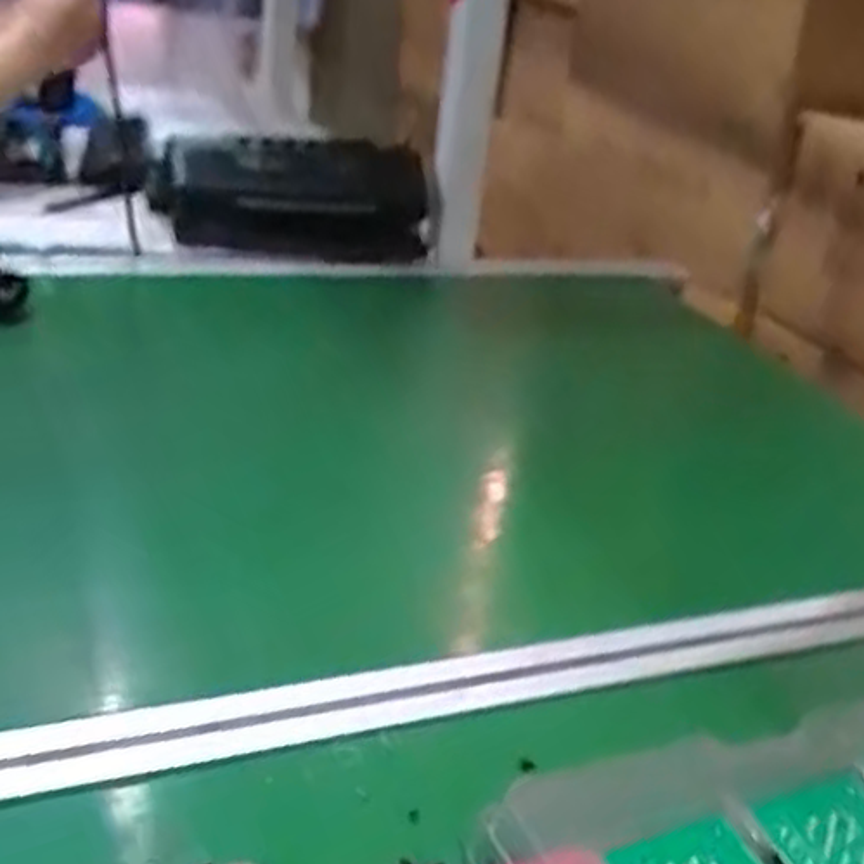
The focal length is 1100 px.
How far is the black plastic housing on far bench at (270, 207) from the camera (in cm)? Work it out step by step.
Opposite edges: (145, 193), (429, 202)
Physical size ≈ 27.9 cm
Size in the image = sqrt((429 - 145)^2 + (202 - 193)^2) = 284 px
Depth = focal length * physical size / size in the image = 1100 * 27.9 / 284 = 108.1 cm
